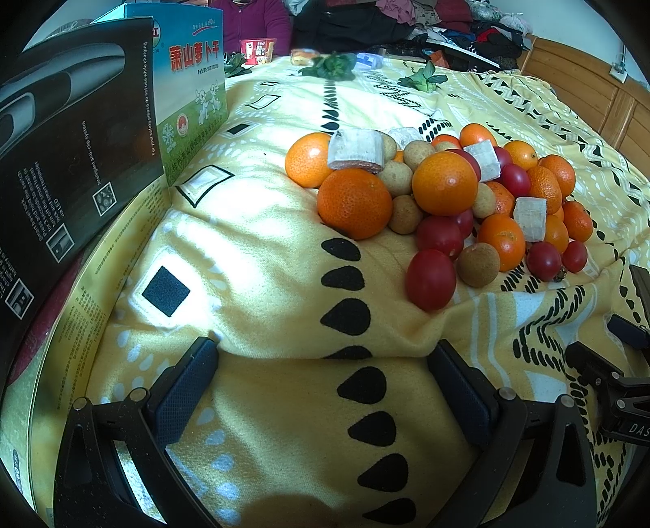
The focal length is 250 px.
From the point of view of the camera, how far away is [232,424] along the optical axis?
0.223ft

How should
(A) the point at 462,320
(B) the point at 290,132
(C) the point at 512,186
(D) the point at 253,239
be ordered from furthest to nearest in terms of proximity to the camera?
1. (B) the point at 290,132
2. (C) the point at 512,186
3. (D) the point at 253,239
4. (A) the point at 462,320

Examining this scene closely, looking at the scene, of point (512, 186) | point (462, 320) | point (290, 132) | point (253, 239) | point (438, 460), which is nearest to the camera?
point (438, 460)

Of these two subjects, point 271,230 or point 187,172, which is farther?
point 187,172

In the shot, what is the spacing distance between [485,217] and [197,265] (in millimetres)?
172

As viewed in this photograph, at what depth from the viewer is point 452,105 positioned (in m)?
0.359

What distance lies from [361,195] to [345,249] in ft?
0.097

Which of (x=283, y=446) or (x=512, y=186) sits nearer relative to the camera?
(x=283, y=446)

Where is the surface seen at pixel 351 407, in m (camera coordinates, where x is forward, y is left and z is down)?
(0.074, -0.009, 0.045)

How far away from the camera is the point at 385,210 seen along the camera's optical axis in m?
0.126

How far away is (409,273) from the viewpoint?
0.364 feet

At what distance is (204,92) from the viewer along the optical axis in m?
0.176

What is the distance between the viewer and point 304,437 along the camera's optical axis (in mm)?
67

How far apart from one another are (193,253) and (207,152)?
124 mm

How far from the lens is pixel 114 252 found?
0.295 ft

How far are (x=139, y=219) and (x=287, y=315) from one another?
0.100m

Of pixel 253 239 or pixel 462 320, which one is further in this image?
pixel 253 239

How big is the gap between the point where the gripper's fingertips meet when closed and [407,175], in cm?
10.6

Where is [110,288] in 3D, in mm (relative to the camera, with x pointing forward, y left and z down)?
(87, 103, 8)

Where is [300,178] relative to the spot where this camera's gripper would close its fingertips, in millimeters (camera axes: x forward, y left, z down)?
(20, 15, -93)

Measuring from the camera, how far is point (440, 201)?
11.5 cm

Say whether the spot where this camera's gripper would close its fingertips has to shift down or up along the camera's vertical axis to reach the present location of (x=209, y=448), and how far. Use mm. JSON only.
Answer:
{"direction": "down", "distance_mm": 24}

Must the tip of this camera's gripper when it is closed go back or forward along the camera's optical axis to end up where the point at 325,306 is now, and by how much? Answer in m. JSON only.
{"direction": "back", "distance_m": 0.038}

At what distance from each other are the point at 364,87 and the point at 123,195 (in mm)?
467

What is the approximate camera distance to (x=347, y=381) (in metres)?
0.080

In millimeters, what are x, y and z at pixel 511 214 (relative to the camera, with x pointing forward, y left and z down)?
(138, -134, -40)

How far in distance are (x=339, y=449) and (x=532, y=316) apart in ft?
0.343
